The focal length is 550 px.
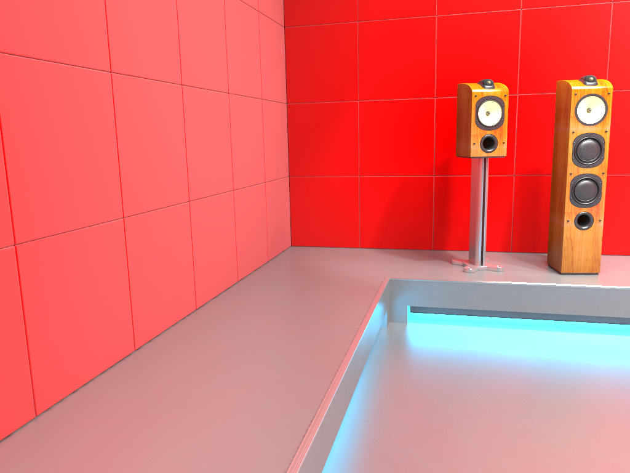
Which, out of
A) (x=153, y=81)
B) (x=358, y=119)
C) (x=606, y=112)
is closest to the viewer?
(x=153, y=81)

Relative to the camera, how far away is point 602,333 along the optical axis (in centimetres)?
279

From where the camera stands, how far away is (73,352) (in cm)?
170

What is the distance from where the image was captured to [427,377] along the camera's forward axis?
2.33 meters

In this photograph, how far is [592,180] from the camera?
113 inches

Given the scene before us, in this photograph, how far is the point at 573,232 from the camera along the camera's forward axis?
115 inches

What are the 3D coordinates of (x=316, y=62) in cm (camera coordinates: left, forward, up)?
(-1, 366, 116)

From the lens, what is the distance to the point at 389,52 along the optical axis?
3.53 m

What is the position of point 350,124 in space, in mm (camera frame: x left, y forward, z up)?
(-238, 3672, 752)

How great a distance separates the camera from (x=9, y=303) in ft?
4.76

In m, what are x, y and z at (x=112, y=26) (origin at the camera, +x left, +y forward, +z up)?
(0.69, 1.85, 0.71)

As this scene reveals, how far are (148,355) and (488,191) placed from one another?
7.96ft

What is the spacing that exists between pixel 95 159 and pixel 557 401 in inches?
74.5

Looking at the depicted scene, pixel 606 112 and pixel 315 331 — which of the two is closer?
pixel 315 331

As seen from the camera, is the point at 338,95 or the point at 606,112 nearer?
the point at 606,112

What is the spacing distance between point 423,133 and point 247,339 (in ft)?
6.71

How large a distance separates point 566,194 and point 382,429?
5.63 ft

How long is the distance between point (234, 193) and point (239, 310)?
0.71 metres

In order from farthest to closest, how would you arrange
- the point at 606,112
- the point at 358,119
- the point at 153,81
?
the point at 358,119, the point at 606,112, the point at 153,81

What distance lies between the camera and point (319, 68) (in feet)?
12.0

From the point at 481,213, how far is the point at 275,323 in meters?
1.43

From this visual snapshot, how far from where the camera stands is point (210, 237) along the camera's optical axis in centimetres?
263

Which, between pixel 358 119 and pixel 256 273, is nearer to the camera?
pixel 256 273
